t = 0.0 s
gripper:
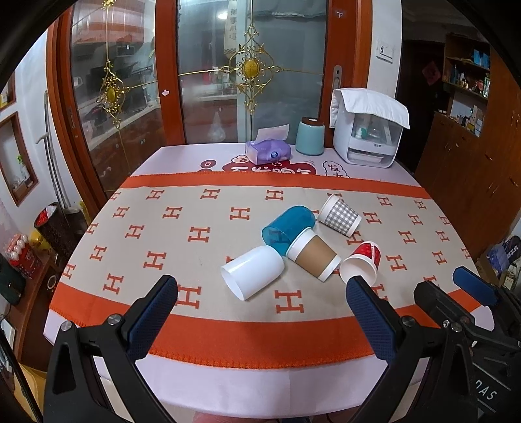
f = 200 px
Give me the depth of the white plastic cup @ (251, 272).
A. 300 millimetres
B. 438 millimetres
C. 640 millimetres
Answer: A. 300 millimetres
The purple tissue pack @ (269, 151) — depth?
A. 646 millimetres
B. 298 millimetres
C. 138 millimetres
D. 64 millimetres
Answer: A. 646 millimetres
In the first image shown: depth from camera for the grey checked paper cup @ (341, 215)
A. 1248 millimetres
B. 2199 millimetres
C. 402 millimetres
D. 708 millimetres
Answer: C. 402 millimetres
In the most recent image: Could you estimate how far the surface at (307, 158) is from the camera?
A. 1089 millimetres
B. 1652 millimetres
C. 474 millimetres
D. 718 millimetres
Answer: D. 718 millimetres
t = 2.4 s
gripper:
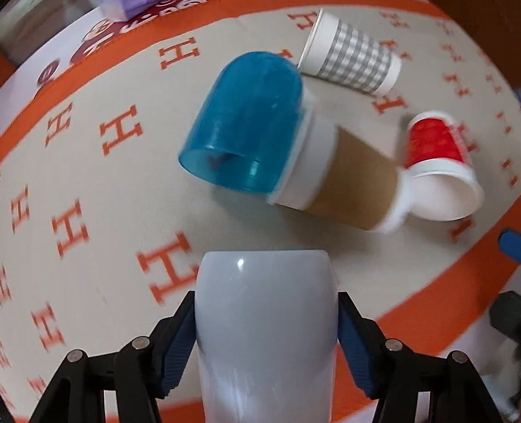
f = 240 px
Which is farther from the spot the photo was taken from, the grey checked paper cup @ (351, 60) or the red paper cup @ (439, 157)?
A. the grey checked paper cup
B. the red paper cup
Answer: A. the grey checked paper cup
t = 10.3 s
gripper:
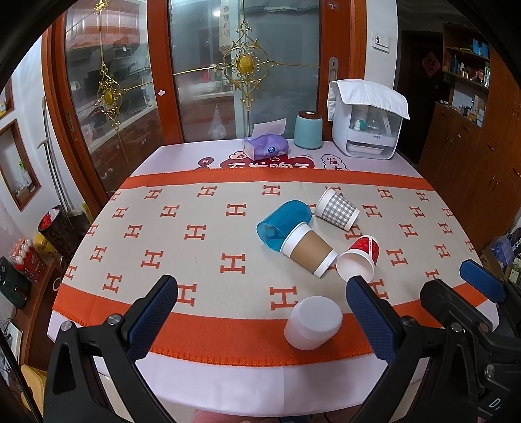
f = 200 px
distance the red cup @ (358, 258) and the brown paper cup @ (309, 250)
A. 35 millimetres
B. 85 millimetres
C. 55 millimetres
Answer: B. 85 millimetres
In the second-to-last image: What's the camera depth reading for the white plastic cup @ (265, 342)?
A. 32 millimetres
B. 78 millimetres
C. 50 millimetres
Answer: B. 78 millimetres
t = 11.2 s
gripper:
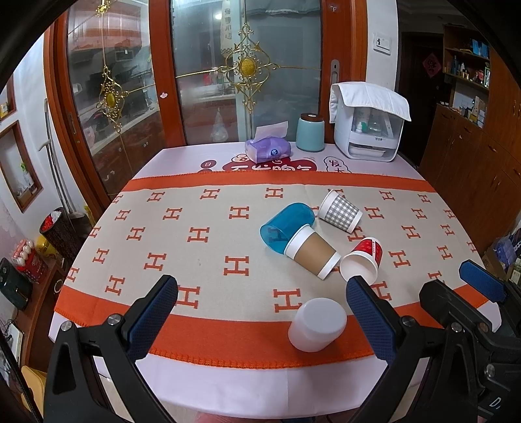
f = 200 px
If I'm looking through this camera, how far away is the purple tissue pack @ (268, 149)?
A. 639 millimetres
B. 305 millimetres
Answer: A. 639 millimetres
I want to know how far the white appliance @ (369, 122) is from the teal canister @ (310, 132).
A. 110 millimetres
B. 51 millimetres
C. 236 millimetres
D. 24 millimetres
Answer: C. 236 millimetres
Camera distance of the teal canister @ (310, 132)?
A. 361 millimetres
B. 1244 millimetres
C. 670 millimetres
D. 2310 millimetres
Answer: C. 670 millimetres
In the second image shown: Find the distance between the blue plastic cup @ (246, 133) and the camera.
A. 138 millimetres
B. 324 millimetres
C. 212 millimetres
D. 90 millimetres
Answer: A. 138 millimetres
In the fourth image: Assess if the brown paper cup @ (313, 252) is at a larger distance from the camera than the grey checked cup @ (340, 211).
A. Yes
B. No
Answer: B. No
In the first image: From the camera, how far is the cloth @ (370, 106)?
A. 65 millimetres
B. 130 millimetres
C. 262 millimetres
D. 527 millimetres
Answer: D. 527 millimetres
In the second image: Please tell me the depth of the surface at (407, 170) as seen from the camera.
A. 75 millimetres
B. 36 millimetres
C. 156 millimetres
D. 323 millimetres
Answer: C. 156 millimetres
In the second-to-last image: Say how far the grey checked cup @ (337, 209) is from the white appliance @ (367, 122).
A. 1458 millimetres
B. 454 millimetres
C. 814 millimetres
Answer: B. 454 millimetres
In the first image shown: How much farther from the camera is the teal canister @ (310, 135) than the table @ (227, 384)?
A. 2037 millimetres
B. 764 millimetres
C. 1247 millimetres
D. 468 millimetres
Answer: D. 468 millimetres
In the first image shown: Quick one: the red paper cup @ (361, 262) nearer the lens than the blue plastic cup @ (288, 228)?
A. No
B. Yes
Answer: B. Yes
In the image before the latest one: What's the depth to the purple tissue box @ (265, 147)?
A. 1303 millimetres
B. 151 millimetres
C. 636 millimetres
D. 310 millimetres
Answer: C. 636 millimetres
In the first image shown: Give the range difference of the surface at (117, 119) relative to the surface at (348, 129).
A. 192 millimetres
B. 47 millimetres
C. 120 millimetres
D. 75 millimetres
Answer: C. 120 millimetres
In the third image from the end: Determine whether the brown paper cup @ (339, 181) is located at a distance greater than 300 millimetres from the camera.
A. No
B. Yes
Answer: A. No
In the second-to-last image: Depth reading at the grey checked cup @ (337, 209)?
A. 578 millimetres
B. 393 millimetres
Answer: B. 393 millimetres
